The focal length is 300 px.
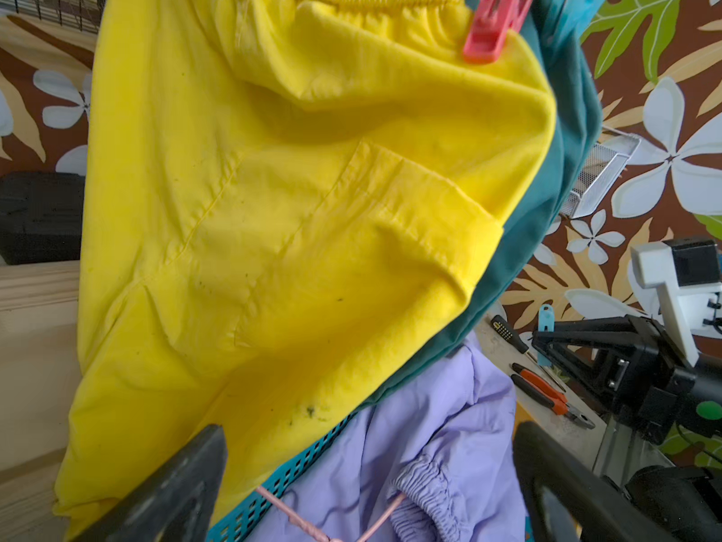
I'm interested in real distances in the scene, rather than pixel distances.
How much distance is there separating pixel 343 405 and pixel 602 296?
69.3 cm

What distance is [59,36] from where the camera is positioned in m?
0.379

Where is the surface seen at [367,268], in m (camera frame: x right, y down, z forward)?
(0.003, -0.001, 0.135)

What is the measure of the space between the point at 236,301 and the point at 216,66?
162 mm

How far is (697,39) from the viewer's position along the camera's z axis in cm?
46.1

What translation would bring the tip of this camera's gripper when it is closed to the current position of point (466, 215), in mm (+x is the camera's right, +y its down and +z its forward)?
(33, -68, 9)

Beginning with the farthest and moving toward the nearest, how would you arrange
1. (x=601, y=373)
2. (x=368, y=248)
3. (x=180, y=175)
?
(x=601, y=373) > (x=180, y=175) > (x=368, y=248)

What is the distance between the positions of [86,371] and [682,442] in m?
0.923

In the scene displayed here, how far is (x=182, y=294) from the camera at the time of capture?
0.729 ft

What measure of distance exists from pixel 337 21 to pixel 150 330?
0.221 metres

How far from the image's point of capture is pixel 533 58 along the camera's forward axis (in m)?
0.104

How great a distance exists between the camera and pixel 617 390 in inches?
9.76

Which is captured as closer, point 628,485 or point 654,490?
point 654,490

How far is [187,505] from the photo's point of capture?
3.19 inches

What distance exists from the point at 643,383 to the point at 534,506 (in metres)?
0.236

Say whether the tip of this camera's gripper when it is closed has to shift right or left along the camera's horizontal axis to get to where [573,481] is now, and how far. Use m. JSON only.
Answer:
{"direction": "right", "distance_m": 0.045}

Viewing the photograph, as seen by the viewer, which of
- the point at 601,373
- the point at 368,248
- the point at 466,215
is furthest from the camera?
the point at 601,373

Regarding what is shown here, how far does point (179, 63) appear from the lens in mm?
243

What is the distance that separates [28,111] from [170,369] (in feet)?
1.383

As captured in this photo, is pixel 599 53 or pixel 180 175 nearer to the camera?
pixel 180 175

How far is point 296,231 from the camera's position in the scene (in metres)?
0.173

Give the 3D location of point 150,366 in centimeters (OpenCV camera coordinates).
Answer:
(-15.4, 6.5, 23.0)

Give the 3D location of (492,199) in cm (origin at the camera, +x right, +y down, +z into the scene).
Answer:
(4.7, -2.4, 10.7)

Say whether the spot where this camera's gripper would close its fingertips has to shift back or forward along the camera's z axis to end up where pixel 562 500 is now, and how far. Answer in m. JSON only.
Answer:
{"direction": "back", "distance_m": 0.023}

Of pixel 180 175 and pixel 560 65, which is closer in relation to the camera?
pixel 560 65

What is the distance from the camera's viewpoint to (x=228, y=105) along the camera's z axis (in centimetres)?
22.3

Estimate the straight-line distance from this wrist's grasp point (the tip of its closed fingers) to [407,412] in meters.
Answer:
0.213
